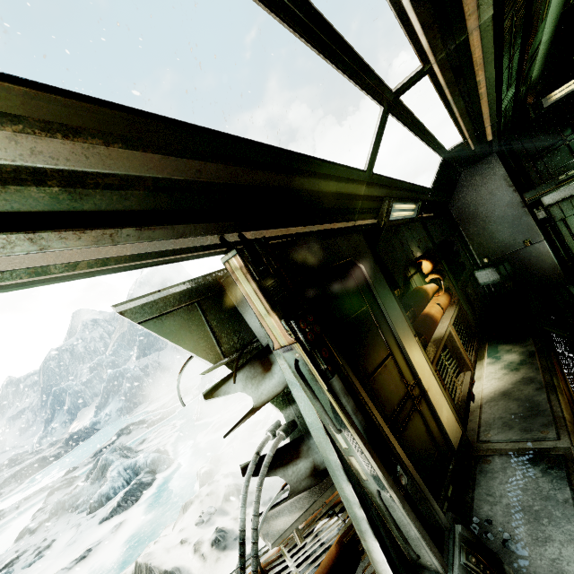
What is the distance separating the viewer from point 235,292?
2.20 meters

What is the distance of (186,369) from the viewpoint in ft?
137

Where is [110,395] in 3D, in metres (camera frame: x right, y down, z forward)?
(-23.53, 14.43, 38.31)

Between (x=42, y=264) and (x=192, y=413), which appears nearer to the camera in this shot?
(x=42, y=264)

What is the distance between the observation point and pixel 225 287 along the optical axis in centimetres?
218

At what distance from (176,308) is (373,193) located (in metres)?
2.57

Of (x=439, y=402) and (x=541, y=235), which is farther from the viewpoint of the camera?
(x=541, y=235)

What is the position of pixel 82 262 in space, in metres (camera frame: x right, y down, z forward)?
(-0.82, -0.10, 1.15)

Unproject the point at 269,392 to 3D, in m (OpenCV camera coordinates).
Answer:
(-0.13, 0.80, 2.18)

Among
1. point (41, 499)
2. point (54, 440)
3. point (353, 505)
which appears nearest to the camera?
point (353, 505)

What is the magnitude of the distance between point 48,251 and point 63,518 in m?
13.9

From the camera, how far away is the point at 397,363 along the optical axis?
8.96ft

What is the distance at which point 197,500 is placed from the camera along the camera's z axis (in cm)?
455

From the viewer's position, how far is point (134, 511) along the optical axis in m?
8.33

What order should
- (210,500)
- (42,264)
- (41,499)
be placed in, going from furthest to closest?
(41,499)
(210,500)
(42,264)

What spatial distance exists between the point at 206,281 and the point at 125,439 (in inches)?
836

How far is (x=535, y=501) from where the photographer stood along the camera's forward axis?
226 cm

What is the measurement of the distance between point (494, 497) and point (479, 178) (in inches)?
331

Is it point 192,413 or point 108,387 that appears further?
point 108,387

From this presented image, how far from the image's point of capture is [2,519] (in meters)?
14.0

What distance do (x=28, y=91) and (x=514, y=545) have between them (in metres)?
3.57

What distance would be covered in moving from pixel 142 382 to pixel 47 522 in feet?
105

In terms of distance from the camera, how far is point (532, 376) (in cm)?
381
